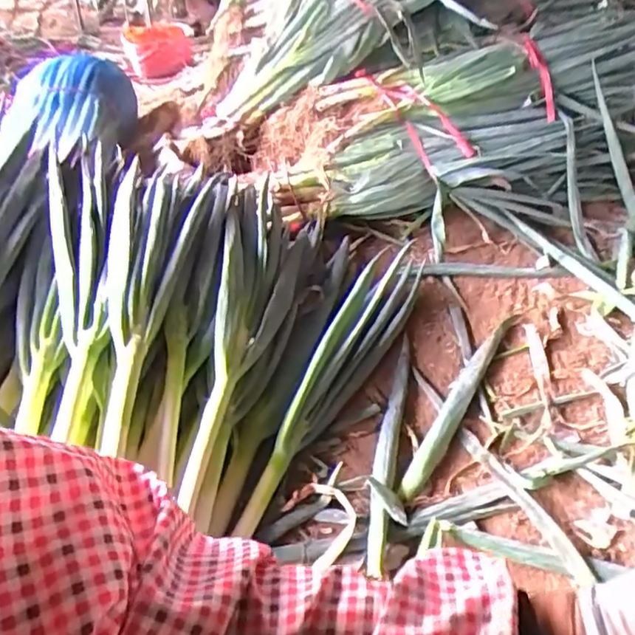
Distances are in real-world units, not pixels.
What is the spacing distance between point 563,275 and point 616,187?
0.370 metres

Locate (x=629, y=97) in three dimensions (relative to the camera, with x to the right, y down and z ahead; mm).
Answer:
(827, -584, 1518)

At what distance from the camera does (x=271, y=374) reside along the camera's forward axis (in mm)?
993

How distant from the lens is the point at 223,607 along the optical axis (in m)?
0.245

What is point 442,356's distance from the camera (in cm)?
112.3

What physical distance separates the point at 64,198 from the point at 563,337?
1023 mm

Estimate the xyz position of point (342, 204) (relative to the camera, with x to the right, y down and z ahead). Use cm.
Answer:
(6.0, -27.1, 137.9)

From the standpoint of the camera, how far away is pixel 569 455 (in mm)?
940

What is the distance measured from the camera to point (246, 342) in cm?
94.9

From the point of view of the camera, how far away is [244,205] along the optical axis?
134.8 cm

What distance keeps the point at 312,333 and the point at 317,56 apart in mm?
810

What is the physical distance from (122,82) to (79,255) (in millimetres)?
822

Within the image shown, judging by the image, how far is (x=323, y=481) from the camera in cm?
88.5

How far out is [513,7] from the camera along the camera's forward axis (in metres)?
1.601

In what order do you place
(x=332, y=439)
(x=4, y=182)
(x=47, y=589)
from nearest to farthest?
(x=47, y=589) < (x=332, y=439) < (x=4, y=182)

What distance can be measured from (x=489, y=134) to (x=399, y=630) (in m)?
1.337

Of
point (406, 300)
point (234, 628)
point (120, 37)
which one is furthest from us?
point (120, 37)

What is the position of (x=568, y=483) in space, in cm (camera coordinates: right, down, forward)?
(39.6, 26.2, 90.4)

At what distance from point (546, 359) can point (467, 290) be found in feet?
0.774

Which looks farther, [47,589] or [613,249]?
[613,249]

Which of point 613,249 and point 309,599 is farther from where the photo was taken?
point 613,249

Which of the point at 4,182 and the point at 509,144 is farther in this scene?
the point at 509,144

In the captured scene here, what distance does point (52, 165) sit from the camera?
3.622ft
